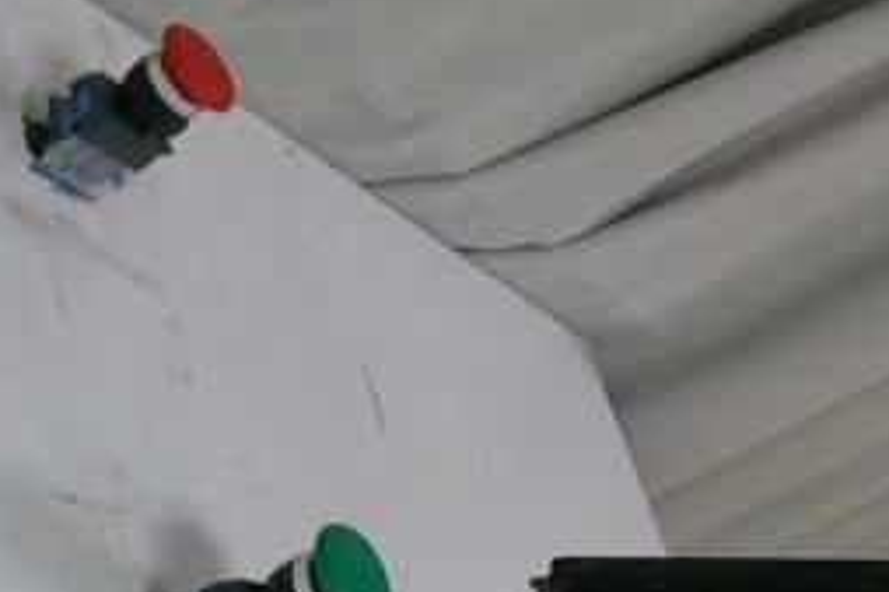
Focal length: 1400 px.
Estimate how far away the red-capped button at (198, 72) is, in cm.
51.4
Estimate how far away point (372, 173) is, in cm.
79.4
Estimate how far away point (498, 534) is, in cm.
77.2
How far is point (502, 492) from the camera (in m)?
0.809
